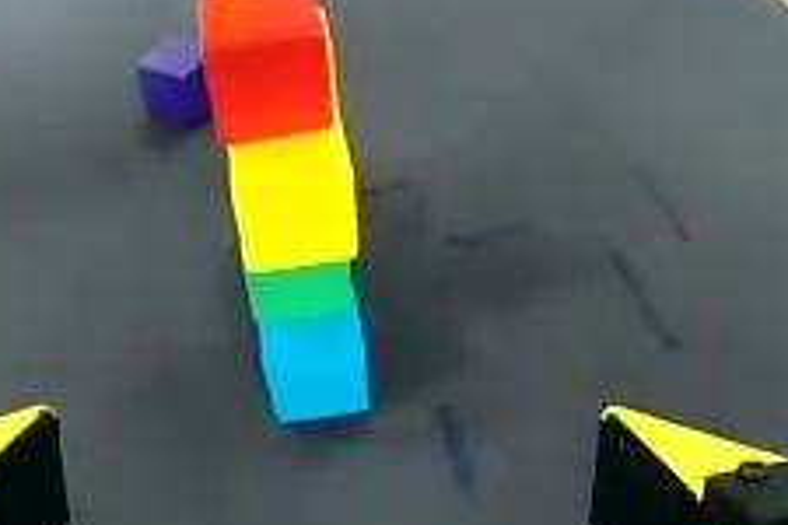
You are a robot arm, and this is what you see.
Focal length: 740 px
width across the yellow cube at (288, 187): 31mm
sensor-to-yellow cube at (288, 187) distance: 181mm
the small purple cube at (173, 78)–the yellow cube at (288, 187) distance: 178mm
